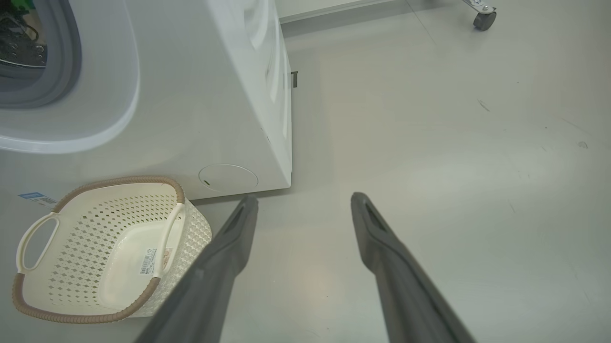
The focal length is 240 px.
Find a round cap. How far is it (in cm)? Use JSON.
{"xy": [228, 177], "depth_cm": 44.8}
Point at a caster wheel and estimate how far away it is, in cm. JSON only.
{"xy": [482, 18], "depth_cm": 66.8}
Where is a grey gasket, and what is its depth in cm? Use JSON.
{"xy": [67, 57], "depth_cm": 25.1}
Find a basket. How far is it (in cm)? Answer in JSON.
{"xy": [119, 181], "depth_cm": 42.0}
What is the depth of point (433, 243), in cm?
40.2
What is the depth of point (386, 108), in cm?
59.2
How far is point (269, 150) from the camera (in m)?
0.381
